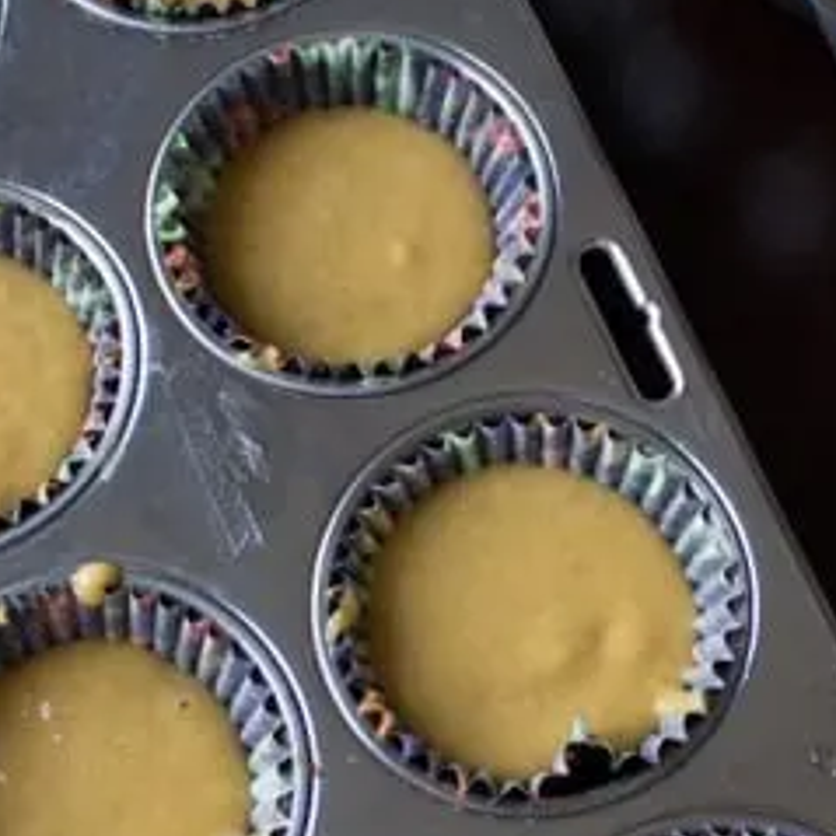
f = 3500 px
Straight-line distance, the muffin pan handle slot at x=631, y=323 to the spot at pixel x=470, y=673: 6.5cm.
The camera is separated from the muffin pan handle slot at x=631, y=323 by 57.9cm.
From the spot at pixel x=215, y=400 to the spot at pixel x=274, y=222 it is 4.2cm.
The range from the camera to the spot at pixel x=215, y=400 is 56.8cm.
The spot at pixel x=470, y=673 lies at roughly 56.3cm from the camera.
